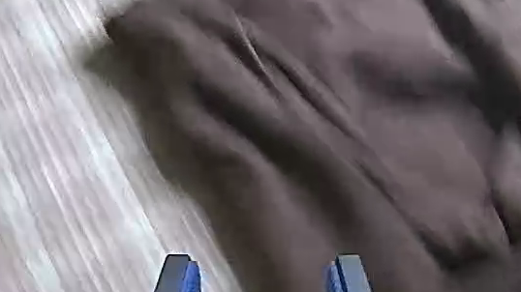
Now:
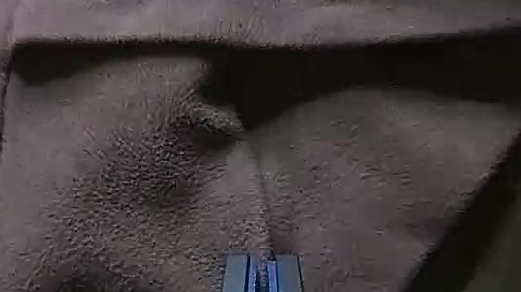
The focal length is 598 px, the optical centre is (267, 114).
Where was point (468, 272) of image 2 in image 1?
out of view
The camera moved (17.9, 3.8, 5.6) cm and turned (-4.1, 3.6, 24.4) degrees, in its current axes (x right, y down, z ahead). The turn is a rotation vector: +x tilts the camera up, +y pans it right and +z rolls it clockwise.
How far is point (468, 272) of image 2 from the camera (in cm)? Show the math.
In image 1: out of view, so can't triangulate
Depth by eye ≈ 18.7 cm
